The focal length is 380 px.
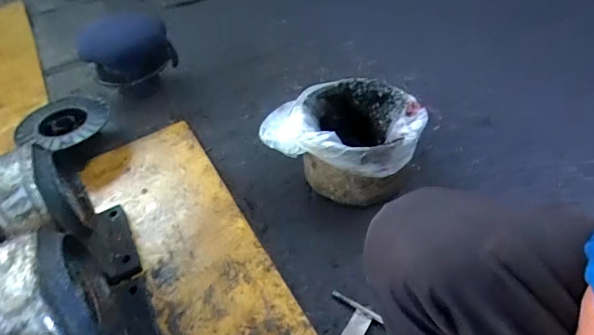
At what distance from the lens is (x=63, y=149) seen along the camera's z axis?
3.498ft

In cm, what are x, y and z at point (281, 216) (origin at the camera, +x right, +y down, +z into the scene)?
(-3.9, 12.6, 97.4)

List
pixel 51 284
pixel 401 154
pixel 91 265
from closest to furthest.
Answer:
pixel 51 284, pixel 91 265, pixel 401 154

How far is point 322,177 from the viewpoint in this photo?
3.117ft

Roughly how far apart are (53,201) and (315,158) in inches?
21.47

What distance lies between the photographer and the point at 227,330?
0.753m

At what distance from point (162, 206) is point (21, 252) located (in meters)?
0.482

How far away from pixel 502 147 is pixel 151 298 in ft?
3.408

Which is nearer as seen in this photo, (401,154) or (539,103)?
(401,154)

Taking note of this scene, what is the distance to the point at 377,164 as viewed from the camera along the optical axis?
85.7cm

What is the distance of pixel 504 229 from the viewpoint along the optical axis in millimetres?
322

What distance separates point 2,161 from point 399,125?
0.807m

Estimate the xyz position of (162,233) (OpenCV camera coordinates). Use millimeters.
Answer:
(-338, 166, 951)

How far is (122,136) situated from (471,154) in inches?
44.99

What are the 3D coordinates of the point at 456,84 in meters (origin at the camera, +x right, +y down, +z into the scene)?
(0.574, -0.298, 1.359)

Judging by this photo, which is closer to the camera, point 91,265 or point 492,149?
point 91,265

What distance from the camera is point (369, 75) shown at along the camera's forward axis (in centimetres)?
181.2

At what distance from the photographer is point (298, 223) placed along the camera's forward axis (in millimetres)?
950

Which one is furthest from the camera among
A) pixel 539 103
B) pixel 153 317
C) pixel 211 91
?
pixel 211 91

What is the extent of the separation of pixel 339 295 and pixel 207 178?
1.650 feet

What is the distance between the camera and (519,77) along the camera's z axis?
135.7cm

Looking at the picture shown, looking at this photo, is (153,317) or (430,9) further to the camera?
(430,9)

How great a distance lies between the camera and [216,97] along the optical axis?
149.0 centimetres
